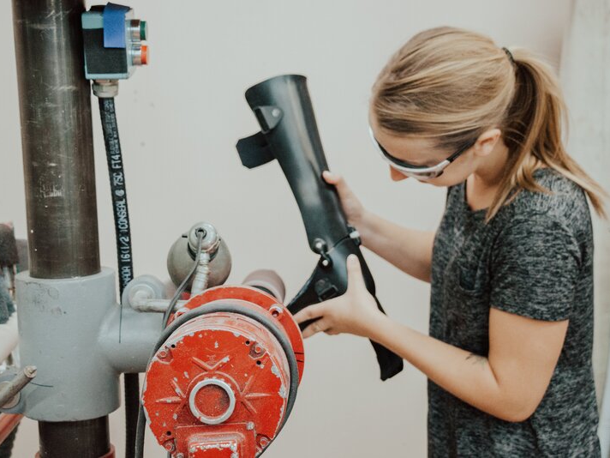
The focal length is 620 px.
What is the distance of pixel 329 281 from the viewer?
1.03 m

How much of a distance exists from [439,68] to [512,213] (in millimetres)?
253

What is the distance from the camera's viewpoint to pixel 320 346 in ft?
5.99

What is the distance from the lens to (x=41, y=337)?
0.76m

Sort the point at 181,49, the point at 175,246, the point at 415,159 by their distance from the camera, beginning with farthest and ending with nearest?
the point at 181,49 → the point at 415,159 → the point at 175,246

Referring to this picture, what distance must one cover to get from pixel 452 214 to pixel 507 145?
18 cm

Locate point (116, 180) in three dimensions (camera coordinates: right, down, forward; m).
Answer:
(-0.25, -0.06, 0.81)

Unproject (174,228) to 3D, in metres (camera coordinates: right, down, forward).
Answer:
(-0.36, 0.00, 1.71)

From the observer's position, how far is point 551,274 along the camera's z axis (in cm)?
93

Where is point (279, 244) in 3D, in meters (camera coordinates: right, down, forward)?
(-0.07, 0.04, 1.75)

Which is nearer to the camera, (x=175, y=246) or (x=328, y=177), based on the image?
(x=175, y=246)

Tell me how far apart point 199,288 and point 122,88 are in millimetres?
1015

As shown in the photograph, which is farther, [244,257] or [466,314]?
[244,257]

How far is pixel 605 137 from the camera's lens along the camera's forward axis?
167 cm

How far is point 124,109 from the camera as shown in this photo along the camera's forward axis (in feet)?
5.40

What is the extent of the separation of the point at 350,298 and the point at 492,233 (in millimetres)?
252

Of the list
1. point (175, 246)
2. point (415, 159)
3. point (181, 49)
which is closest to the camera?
point (175, 246)

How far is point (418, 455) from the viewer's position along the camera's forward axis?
192 cm

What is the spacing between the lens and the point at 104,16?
74 centimetres

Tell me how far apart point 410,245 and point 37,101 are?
84cm

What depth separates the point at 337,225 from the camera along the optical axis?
1.05 m

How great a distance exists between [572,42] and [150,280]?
1359 mm

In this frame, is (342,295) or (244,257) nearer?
(342,295)
